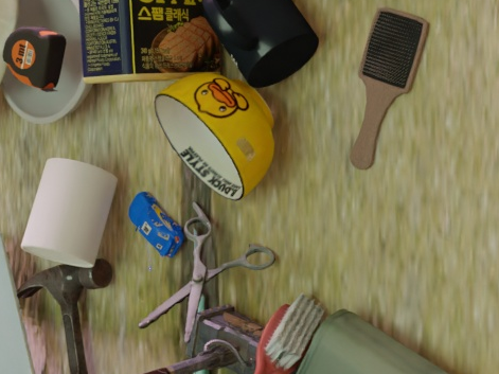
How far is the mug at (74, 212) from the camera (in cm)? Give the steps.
Edges: (84, 162), (55, 264)
Real size across the view ≈ 10.7 cm
Size in the image = √((84 - 55)² + (264 - 162)²) = 106 px
Focal length ≈ 970 px
Depth = focal length · real size / size in the image = 970 · 10.7 / 106 = 97.9 cm
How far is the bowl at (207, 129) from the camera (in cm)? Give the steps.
Edges: (174, 81), (255, 187)
Real size across the view ≈ 11.8 cm
Size in the image = √((255 - 174)² + (187 - 81)²) = 133 px
Depth = focal length · real size / size in the image = 970 · 11.8 / 133 = 86.1 cm
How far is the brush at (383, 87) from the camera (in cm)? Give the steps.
Edges: (404, 13), (357, 169)
Real size across the view ≈ 13.4 cm
Size in the image = √((404 - 357)² + (169 - 13)²) = 163 px
Depth = focal length · real size / size in the image = 970 · 13.4 / 163 = 79.7 cm
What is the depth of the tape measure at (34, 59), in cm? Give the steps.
Edges: (36, 26), (37, 88)
Real size across the view ≈ 6.2 cm
Size in the image = √((37 - 36)² + (88 - 26)²) = 62 px
Depth = focal length · real size / size in the image = 970 · 6.2 / 62 = 97.0 cm
